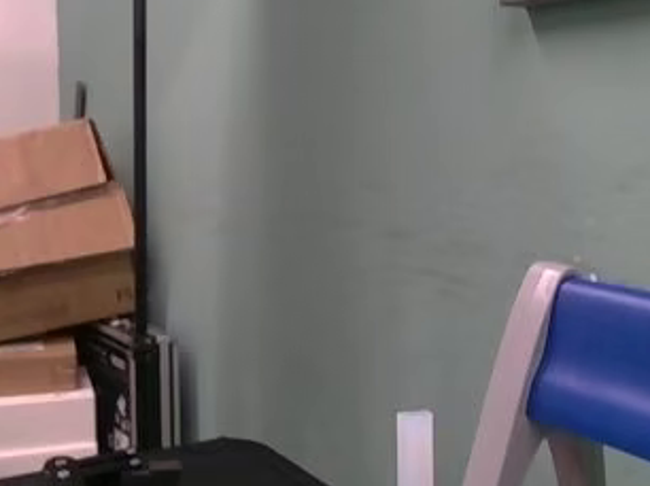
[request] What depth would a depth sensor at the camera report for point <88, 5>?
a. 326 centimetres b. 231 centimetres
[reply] b.
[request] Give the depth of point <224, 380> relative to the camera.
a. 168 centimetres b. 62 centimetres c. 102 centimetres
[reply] a.
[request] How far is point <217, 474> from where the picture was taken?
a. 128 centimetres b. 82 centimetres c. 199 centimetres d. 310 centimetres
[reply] b.
